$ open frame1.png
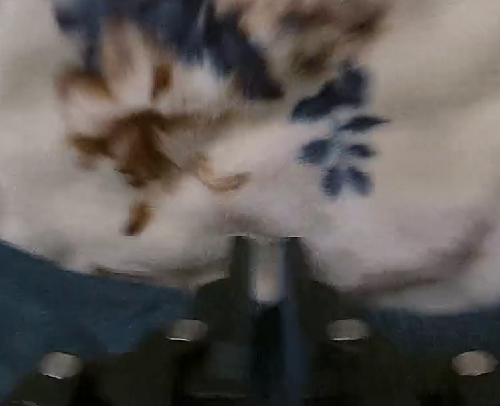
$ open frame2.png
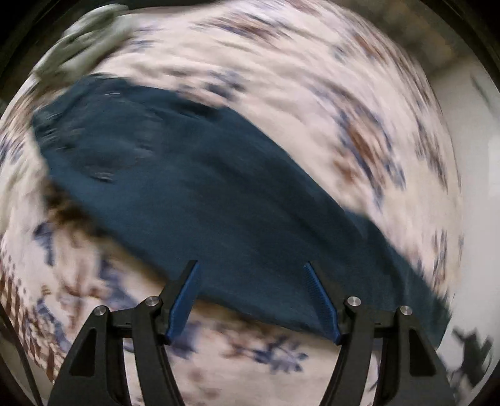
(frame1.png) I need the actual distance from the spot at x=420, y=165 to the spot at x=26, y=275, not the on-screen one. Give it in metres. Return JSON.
{"estimate_m": 0.15}
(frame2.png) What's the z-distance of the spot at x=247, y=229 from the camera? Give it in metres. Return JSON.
{"estimate_m": 0.17}
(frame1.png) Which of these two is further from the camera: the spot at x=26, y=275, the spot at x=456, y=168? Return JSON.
{"estimate": "spot at x=26, y=275"}
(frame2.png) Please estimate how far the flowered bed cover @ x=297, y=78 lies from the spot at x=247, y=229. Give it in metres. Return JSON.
{"estimate_m": 0.28}
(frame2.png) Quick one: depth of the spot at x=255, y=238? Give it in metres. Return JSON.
{"estimate_m": 0.17}
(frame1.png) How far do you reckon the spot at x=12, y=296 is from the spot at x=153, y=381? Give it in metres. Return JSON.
{"estimate_m": 0.11}
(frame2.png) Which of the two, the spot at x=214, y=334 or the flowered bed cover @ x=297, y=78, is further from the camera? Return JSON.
{"estimate": "flowered bed cover @ x=297, y=78"}
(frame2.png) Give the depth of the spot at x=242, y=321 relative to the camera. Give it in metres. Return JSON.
{"estimate_m": 0.16}
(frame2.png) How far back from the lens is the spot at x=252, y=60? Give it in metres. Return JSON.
{"estimate_m": 0.26}
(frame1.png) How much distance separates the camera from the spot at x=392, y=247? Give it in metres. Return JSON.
{"estimate_m": 0.12}
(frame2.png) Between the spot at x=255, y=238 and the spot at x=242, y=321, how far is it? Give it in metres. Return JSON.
{"estimate_m": 0.08}
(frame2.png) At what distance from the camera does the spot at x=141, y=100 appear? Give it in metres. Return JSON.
{"estimate_m": 0.19}
